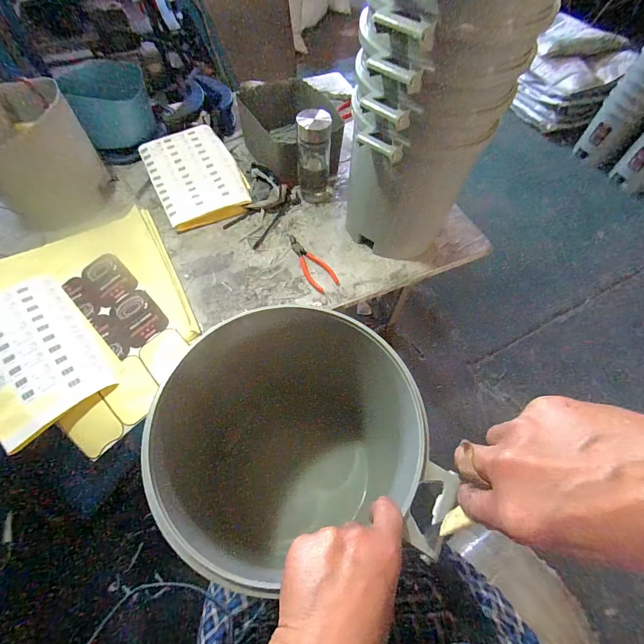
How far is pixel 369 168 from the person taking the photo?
57.5 centimetres

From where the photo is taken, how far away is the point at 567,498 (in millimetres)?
145

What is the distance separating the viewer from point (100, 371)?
0.556m

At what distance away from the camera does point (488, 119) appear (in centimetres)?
49.8

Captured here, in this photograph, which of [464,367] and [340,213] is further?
[464,367]

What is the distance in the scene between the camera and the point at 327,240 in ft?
2.451

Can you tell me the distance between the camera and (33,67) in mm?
1722

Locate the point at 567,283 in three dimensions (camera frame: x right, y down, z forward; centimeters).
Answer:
(111.0, -17.4, 151.6)

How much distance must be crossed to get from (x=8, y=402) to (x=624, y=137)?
2652 millimetres

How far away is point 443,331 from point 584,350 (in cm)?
61.9

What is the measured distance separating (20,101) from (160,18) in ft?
5.129

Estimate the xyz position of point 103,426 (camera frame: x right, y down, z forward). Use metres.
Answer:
(-0.349, 0.168, 0.538)

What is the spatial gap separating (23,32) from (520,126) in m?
2.815

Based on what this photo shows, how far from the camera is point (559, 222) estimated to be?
167.0cm

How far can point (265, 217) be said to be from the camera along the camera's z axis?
765 mm

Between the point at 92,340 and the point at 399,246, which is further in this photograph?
the point at 399,246

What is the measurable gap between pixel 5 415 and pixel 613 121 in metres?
2.663

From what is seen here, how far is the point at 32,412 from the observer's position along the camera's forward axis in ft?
1.682

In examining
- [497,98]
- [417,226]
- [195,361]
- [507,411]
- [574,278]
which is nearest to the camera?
[195,361]

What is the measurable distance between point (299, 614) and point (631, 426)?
199 mm

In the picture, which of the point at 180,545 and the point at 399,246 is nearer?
the point at 180,545

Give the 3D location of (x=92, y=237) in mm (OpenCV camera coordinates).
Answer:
(-488, -180, 715)

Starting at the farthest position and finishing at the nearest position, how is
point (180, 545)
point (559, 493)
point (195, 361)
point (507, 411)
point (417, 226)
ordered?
point (507, 411)
point (417, 226)
point (195, 361)
point (180, 545)
point (559, 493)
